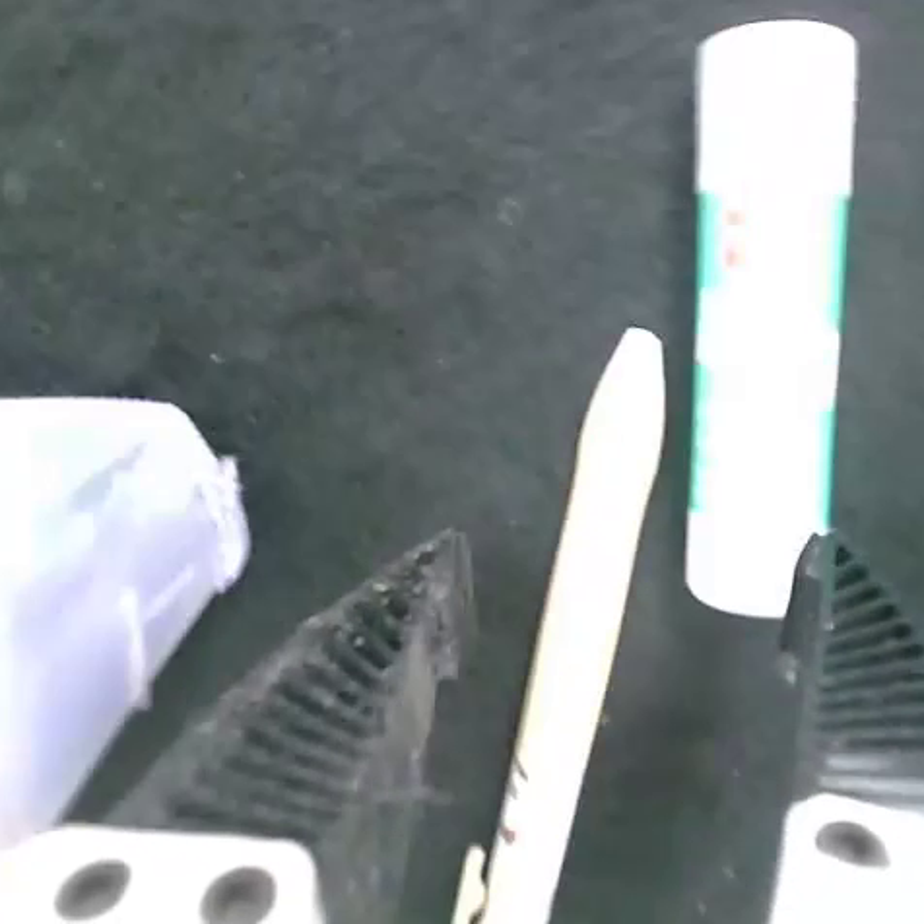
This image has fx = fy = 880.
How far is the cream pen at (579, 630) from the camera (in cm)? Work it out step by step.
Actual size: about 1.4 cm
Edge pixels: (540, 620), (619, 640)
Apparent size = sqrt((619 - 540)^2 + (640 - 620)^2) = 81 px
Distance = focal length * actual size / apparent size = 880 * 1.4 / 81 = 15.2 cm
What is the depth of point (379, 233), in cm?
15.3
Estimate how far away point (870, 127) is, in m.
0.16
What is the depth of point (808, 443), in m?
0.15
